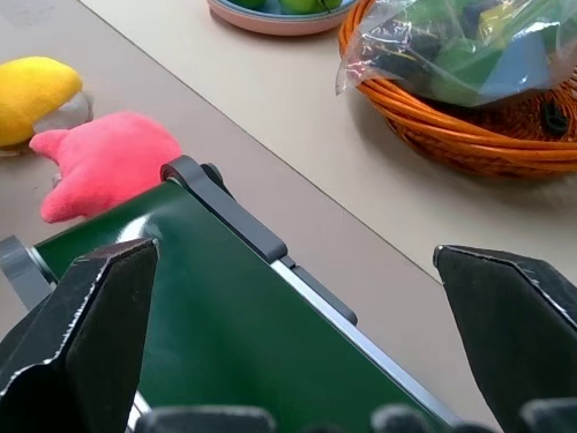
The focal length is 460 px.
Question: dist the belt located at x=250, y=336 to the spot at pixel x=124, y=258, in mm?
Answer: 125

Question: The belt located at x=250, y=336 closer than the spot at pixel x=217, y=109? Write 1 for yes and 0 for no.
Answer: 1

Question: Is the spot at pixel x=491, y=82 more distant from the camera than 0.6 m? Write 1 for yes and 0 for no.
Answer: 0

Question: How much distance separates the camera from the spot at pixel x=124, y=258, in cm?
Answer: 7.8

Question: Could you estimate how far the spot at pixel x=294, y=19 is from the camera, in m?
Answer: 0.486

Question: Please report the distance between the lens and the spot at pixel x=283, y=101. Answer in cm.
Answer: 43.1

